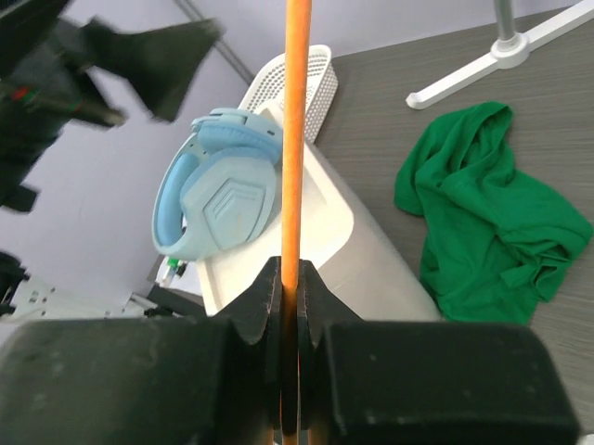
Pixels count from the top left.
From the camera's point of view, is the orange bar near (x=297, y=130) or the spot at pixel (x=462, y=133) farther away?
the spot at pixel (x=462, y=133)
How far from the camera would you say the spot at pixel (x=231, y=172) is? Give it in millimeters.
350 mm
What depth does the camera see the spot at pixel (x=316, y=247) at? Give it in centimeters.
36.0 cm
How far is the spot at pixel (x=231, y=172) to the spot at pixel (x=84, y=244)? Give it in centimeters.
66.0 cm
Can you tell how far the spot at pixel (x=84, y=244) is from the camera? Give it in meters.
0.838 m
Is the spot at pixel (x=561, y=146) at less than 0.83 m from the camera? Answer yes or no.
yes
